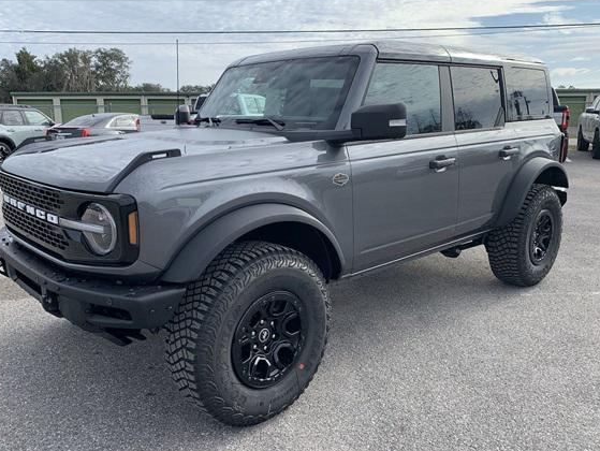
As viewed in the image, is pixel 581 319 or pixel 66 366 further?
pixel 581 319

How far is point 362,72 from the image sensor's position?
3.24 meters

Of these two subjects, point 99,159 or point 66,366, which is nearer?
point 99,159

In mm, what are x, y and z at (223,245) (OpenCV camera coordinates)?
(-347, 90, 2402)

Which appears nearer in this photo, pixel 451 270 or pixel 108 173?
pixel 108 173

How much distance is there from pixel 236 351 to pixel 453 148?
2151 millimetres

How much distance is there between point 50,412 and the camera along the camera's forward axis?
8.98ft

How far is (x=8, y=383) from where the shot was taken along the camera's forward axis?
9.87 feet

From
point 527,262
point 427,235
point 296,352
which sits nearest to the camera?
point 296,352

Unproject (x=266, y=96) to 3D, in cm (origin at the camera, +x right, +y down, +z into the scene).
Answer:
(-22, -87, 357)

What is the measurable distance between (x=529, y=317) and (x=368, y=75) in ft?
7.35

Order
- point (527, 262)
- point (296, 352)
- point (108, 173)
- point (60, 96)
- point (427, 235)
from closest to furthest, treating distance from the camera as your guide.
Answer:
point (108, 173) < point (296, 352) < point (427, 235) < point (527, 262) < point (60, 96)

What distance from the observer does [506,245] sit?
447cm

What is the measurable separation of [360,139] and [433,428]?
1538 millimetres

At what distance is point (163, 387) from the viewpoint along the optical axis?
9.91 ft

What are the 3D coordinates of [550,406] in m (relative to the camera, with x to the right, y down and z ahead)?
(1.33, 0.96, 2.87)

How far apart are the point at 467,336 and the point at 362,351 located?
79 centimetres

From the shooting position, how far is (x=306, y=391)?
3010 mm

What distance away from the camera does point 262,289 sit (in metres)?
2.56

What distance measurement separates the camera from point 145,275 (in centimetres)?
232

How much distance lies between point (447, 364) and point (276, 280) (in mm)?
1386

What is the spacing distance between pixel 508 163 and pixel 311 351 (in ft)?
7.99

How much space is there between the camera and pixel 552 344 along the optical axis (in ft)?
11.9
